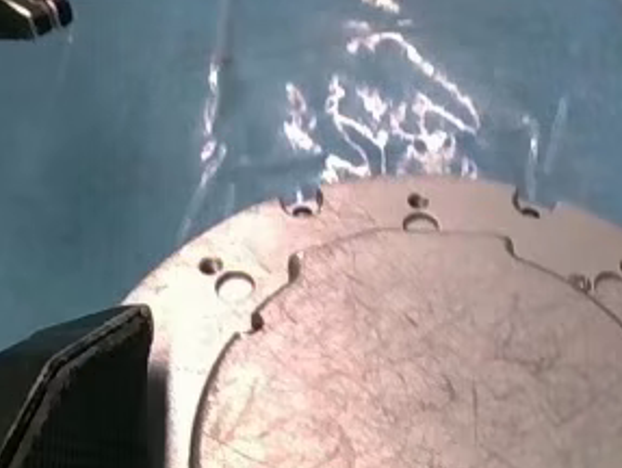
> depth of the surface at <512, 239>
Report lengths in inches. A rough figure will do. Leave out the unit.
4
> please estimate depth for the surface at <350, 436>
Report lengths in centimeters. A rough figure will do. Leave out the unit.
9
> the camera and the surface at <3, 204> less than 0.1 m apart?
no
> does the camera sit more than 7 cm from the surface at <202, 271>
yes
